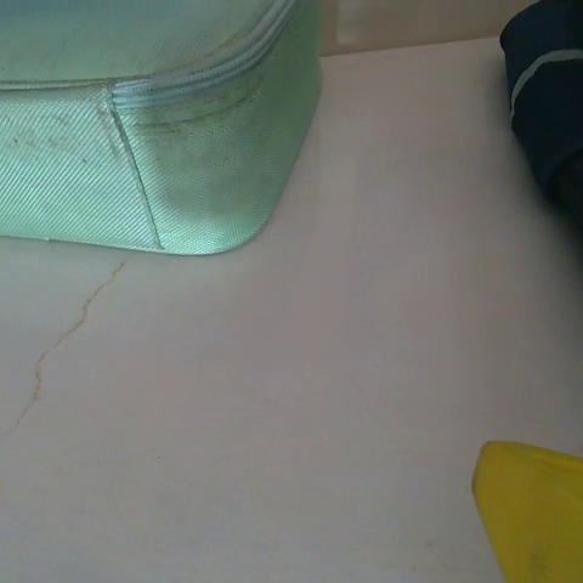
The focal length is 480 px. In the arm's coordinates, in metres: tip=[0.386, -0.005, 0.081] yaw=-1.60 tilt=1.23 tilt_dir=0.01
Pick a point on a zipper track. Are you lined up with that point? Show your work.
Zipper track: at (163, 90)
Spot straight below the gripper: (258, 567)
Gap right in the picture ≈ -0.022 m
Gap up in the picture ≈ 0.139 m
Picture right, in the arm's axes = (cos(yaw), sin(yaw)) = (cos(-1.60), sin(-1.60)) = (-0.029, -1.000)
Picture up, in the arm's axes = (-sin(yaw), cos(yaw)) = (1.000, -0.029)
Move = gap right · picture right + gap up · picture up = -0.022 · (-0.029, -1.000) + 0.139 · (1.000, -0.029) = (0.140, 0.018) m
Goal = tip + move = (0.386, -0.005) + (0.140, 0.018) = (0.526, 0.013) m
Distance to move = √(0.140² + 0.018²) = 0.141 m
Lined up (within 0.02 m)? 0.141 ≥ 0.02, so no
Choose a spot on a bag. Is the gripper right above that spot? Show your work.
Bag: at (132, 124)
Spot straight below the gripper: (258, 567)
Gap right in the picture ≈ -0.038 m
Gap up in the picture ≈ 0.140 m
Picture right, in the arm's axes = (cos(yaw), sin(yaw)) = (cos(-1.60), sin(-1.60)) = (-0.029, -1.000)
Picture up, in the arm's axes = (-sin(yaw), cos(yaw)) = (1.000, -0.029)
Move = gap right · picture right + gap up · picture up = -0.038 · (-0.029, -1.000) + 0.140 · (1.000, -0.029) = (0.141, 0.034) m
Goal = tip + move = (0.386, -0.005) + (0.141, 0.034) = (0.527, 0.029) m
Distance to move = √(0.141² + 0.034²) = 0.145 m
Lined up (within 0.02 m)? 0.145 ≥ 0.02, so no
